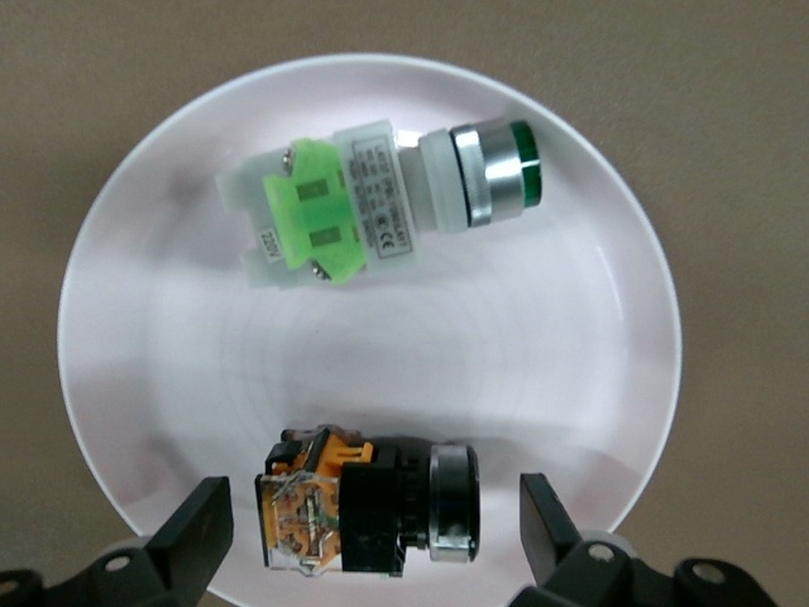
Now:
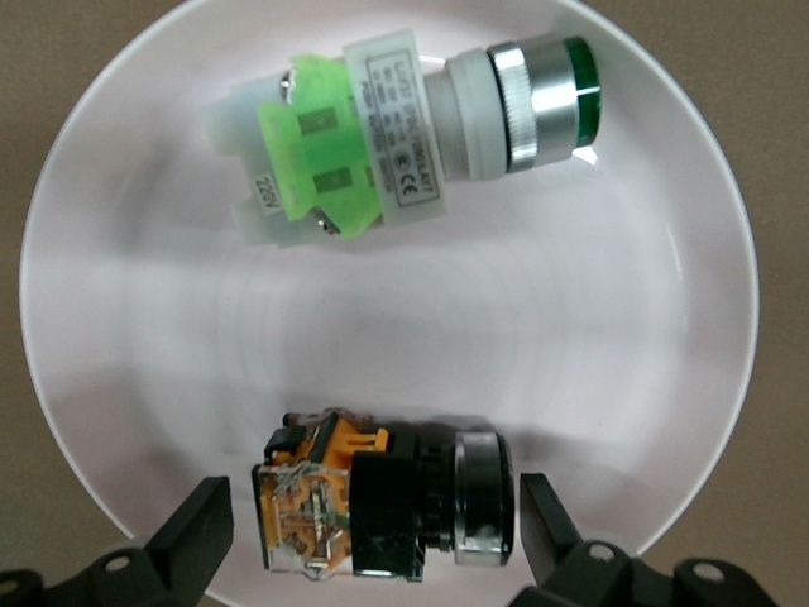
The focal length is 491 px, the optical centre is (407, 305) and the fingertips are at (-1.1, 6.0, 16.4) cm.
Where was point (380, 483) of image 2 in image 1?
[366, 489]
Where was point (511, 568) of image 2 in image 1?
[479, 563]
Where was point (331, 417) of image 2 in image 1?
[323, 433]
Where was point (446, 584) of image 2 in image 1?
[424, 579]
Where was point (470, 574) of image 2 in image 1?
[444, 569]
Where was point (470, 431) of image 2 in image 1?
[444, 444]
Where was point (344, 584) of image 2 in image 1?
[334, 580]
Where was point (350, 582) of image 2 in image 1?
[340, 577]
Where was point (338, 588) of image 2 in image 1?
[329, 584]
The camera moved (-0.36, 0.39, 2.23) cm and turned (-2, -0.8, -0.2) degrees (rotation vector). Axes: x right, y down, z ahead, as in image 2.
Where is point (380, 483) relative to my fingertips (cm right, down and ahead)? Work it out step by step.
In image 1: (366, 489)
Lens distortion: small, but the point shifts too little to triangulate reliably
Depth by eye ≈ 12.5 cm
Right of the camera = (x - centre x) × depth / focal length = (380 - 407) × 12.5 / 491 = -0.7 cm
Down from the camera = (y - centre y) × depth / focal length = (483 - 305) × 12.5 / 491 = 4.5 cm
Offset = (right, down, depth) - fingertips = (-0.7, 4.5, 12.5) - (-1.1, 6.0, 16.4) = (0.4, -1.5, -3.9) cm
Would the fingertips close on that exact spot? no
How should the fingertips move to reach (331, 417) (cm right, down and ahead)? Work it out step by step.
In image 1: (323, 433)
Lens distortion: small
With the camera's turn undone = (323, 433) rotated by (2, 0.8, 0.2) degrees = (330, 414)
Disparity in y = 414 - 417 = -3 px, too small to triangulate
Depth by eye ≈ 14.4 cm
Right of the camera = (x - centre x) × depth / focal length = (331 - 407) × 14.4 / 491 = -2.2 cm
Down from the camera = (y - centre y) × depth / focal length = (417 - 305) × 14.4 / 491 = 3.3 cm
Offset = (right, down, depth) - fingertips = (-2.2, 3.3, 14.4) - (-1.1, 6.0, 16.4) = (-1.1, -2.7, -2.0) cm
Would the fingertips close on that exact spot? no
